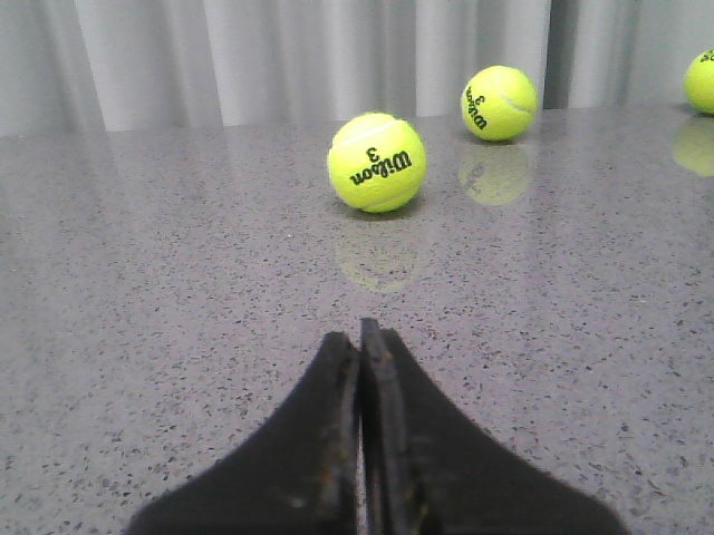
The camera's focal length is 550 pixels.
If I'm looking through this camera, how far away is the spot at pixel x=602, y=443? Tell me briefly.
The range from the camera to the spot at pixel x=602, y=443 is 188 mm.

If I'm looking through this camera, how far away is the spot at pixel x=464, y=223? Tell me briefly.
The spot at pixel x=464, y=223 has a depth from the camera of 354 mm.

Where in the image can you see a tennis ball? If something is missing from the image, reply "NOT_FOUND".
x=378, y=162

